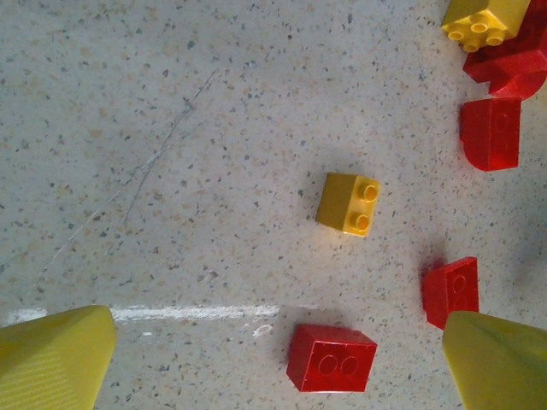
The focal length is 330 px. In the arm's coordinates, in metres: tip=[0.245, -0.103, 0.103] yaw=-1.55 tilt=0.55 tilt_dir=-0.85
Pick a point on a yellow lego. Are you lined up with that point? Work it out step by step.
Yellow lego: at (350, 196)
Where the gripper would land: (204, 247)
Error right in the picture ≈ 0.072 m
Error up in the picture ≈ 0.028 m
Picture right, in the arm's axes = (cos(yaw), sin(yaw)) = (cos(-1.55), sin(-1.55)) = (0.021, -1.000)
Picture up, in the arm's axes = (-sin(yaw), cos(yaw)) = (1.000, 0.021)
Move = error right · picture right + error up · picture up = 0.072 · (0.021, -1.000) + 0.028 · (1.000, 0.021) = (0.030, -0.071) m
Goal = tip + move = (0.245, -0.103) + (0.030, -0.071) = (0.275, -0.174) m
Distance to move = √(0.030² + (-0.071)²) = 0.077 m
Lined up (within 0.02 m)? 0.077 ≥ 0.02, so no
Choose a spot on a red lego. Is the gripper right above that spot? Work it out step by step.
Red lego: at (331, 359)
Where the gripper would land: (204, 247)
Error right in the picture ≈ 0.068 m
Error up in the picture ≈ -0.069 m
Picture right, in the arm's axes = (cos(yaw), sin(yaw)) = (cos(-1.55), sin(-1.55)) = (0.021, -1.000)
Picture up, in the arm's axes = (-sin(yaw), cos(yaw)) = (1.000, 0.021)
Move = error right · picture right + error up · picture up = 0.068 · (0.021, -1.000) + (-0.069) · (1.000, 0.021) = (-0.068, -0.069) m
Goal = tip + move = (0.245, -0.103) + (-0.068, -0.069) = (0.177, -0.172) m
Distance to move = √((-0.068)² + (-0.069)²) = 0.097 m
Lined up (within 0.02 m)? 0.097 ≥ 0.02, so no
